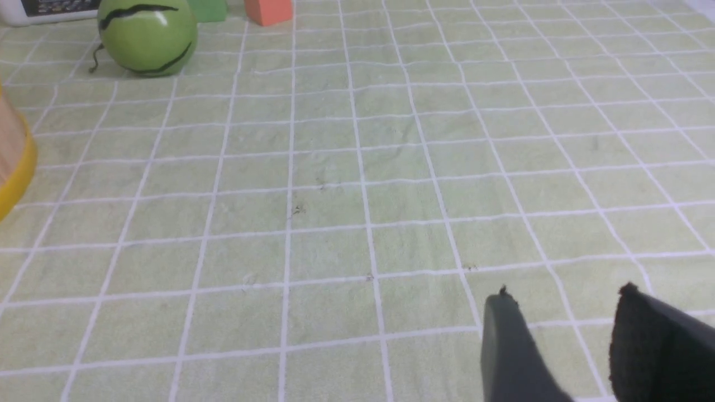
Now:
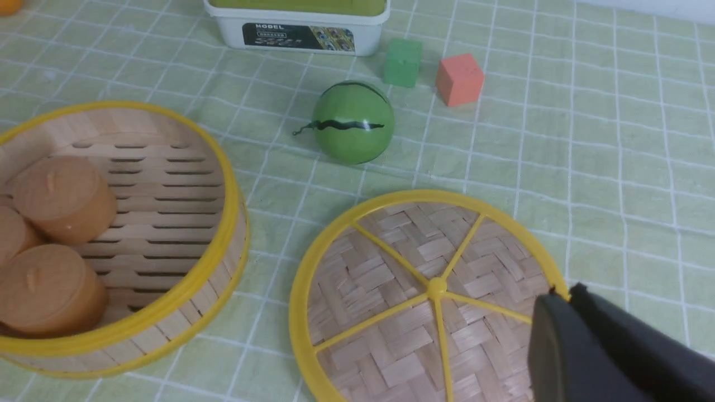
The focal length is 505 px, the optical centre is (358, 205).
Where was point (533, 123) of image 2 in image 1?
[351, 22]
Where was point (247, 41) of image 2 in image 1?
[29, 12]
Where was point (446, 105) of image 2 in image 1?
[260, 25]
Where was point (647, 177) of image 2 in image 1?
[468, 36]
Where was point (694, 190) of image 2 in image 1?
[514, 36]
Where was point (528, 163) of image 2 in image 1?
[353, 47]
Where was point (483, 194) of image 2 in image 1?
[313, 74]
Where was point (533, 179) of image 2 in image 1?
[362, 56]
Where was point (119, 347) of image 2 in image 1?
out of view
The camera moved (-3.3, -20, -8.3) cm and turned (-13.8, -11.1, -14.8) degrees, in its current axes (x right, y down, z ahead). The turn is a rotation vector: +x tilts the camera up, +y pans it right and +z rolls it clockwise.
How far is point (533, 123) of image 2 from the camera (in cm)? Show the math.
Same point in image 1: (351, 22)
Lens distortion: small
Without the rotation = (351, 22) rotated by (13.8, 11.1, 14.8) degrees = (527, -120)
Parallax in y = -120 - 123 = -243 px
Pixels from centre = -120 - 205 = -325 px
Depth = (focal length * move down - pixels from centre * move ahead) / parallax = (505 * (-20) - (-325) * (-8.3)) / (-243) = (-10100 - 2697.5) / (-243) = -12797.5 / (-243) = 52.7 cm
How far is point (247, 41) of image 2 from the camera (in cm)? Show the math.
Same point in image 1: (29, 12)
Lens distortion: small
Without the rotation = (29, 12) rotated by (13.8, 11.1, 14.8) degrees = (194, -189)
Parallax in y = -189 - 41 = -230 px
Pixels from centre = -189 - 205 = -394 px
Depth = (focal length * move down - pixels from centre * move ahead) / parallax = (505 * (-20) - (-394) * (-8.3)) / (-230) = (-10100 - 3270.2) / (-230) = -13370.2 / (-230) = 58.1 cm
